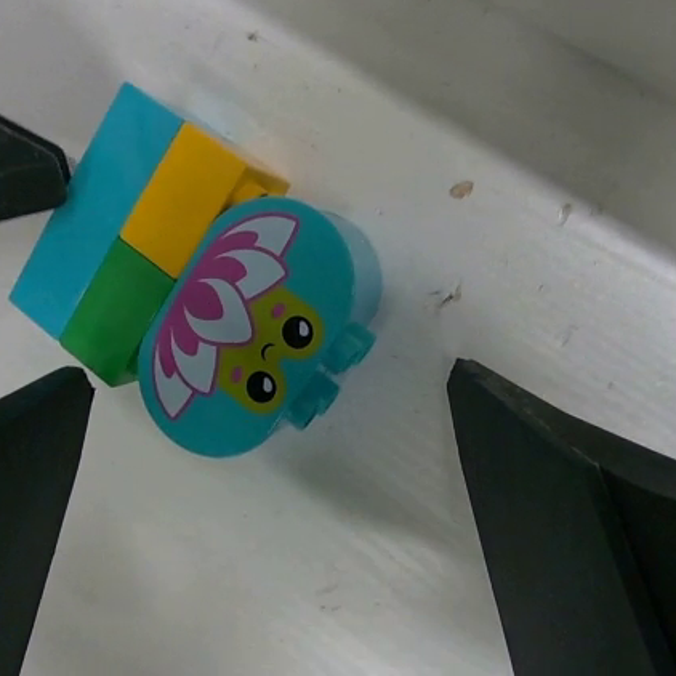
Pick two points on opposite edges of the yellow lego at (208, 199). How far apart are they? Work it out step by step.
Actual size ≈ 3.2 cm
Edges: (163, 271), (236, 155)
Apparent size = √((236 - 163)² + (271 - 155)²) = 137 px
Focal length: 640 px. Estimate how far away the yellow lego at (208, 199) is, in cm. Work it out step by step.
Distance = focal length × actual size / apparent size = 640 × 3.2 / 137 = 14.9 cm
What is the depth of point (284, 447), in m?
0.17
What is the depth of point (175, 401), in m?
0.15
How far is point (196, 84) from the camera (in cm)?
17.7
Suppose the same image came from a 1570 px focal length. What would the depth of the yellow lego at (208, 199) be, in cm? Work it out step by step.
Distance = focal length × actual size / apparent size = 1570 × 3.2 / 137 = 36.7 cm
